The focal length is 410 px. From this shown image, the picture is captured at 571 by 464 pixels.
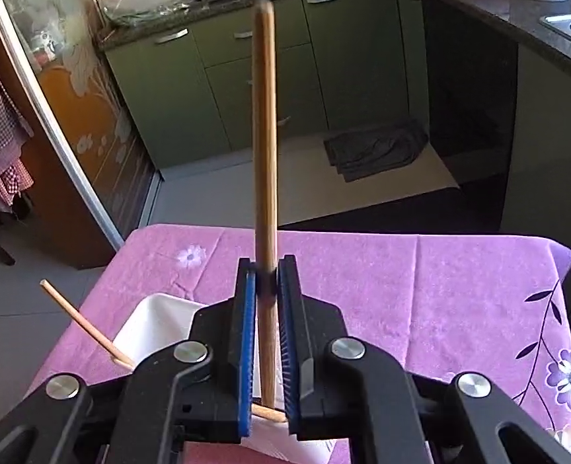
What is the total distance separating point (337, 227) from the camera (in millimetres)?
1542

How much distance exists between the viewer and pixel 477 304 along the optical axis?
15.64 inches

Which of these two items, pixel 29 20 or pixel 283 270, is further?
pixel 29 20

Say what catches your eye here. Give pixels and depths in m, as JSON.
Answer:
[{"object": "holder", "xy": [158, 327], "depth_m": 0.294}]

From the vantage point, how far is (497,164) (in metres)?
1.059

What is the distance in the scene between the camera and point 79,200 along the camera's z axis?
1355 mm

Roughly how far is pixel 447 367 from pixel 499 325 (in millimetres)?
72

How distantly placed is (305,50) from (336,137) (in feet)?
1.587

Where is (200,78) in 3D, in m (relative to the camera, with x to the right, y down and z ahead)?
(-0.365, -0.656, 1.644)

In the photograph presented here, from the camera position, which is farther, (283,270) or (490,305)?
(490,305)

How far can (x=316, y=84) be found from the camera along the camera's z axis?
1.708 metres

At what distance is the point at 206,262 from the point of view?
20.95 inches

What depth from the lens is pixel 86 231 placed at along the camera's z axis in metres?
1.465

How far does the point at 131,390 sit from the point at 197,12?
5.483ft

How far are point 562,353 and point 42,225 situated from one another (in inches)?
91.15

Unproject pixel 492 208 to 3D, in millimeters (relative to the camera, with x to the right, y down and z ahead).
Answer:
(659, -56, 1178)

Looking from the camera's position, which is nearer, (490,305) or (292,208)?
(490,305)

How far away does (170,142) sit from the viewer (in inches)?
73.55
